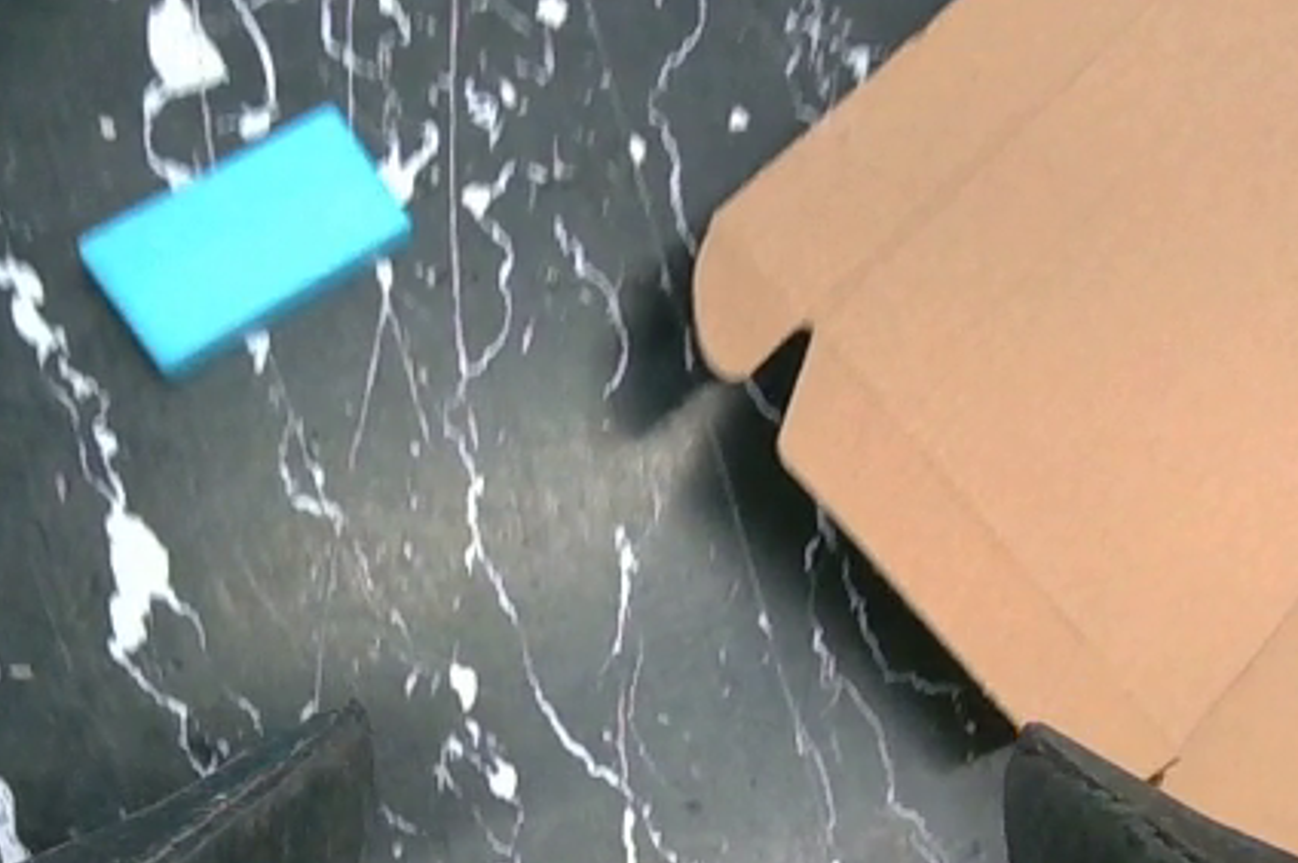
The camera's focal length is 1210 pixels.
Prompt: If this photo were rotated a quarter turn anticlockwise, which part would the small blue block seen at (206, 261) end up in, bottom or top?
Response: bottom

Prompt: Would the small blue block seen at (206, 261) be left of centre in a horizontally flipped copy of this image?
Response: no

